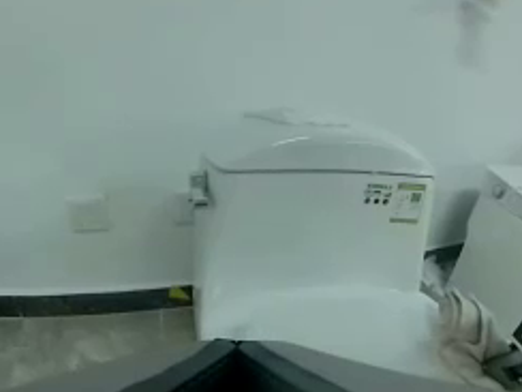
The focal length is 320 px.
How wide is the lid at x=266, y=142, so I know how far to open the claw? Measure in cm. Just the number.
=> 8.2
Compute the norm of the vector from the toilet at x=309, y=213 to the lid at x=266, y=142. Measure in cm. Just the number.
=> 13.1
